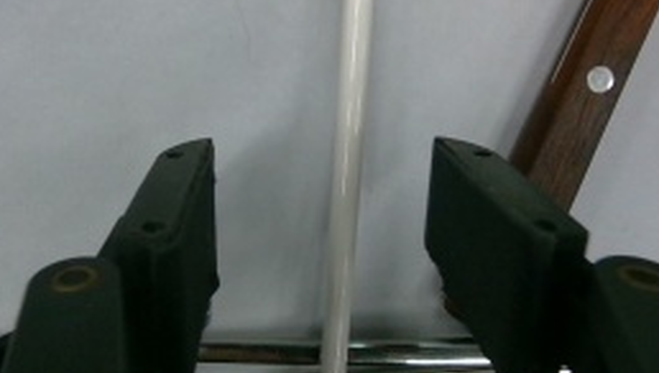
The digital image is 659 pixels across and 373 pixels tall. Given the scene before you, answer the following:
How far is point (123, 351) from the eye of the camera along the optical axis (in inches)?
2.20

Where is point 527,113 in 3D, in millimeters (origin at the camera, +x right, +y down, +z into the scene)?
(46, -17, 134)

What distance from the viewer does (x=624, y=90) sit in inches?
5.35

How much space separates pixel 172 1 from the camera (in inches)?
4.72

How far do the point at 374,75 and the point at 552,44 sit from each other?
0.140 ft

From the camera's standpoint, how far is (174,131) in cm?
12.4

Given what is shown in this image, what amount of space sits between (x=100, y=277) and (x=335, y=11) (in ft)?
0.274

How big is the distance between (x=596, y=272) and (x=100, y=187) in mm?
100

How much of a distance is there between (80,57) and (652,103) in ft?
0.440

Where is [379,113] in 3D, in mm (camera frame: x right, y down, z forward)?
(11, -17, 129)

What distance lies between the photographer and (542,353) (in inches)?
3.05

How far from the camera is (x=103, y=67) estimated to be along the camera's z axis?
4.72 inches

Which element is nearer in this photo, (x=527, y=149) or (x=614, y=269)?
(x=614, y=269)

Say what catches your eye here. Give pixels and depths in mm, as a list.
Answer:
- white chopstick [356, 93]: 128 mm

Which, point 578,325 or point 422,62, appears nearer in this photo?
point 578,325

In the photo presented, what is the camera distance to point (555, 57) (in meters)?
0.133

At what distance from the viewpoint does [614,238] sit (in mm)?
141
